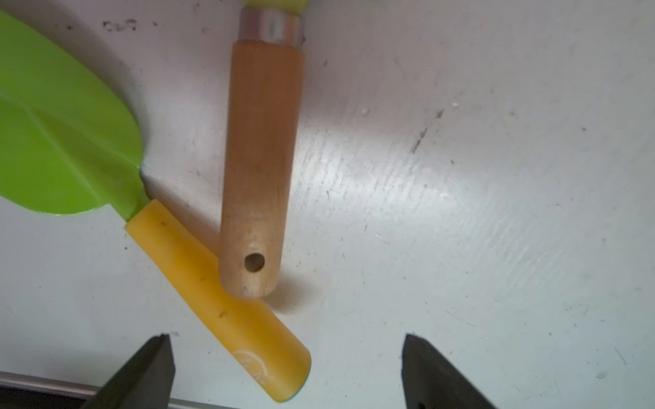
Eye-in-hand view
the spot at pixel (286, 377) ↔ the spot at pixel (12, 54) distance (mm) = 152
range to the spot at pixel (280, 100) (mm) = 90
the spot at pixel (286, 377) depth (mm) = 140
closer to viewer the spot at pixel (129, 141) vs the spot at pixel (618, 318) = spot at pixel (129, 141)
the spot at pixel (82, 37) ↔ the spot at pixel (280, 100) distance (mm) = 73
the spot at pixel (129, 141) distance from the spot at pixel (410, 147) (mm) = 109
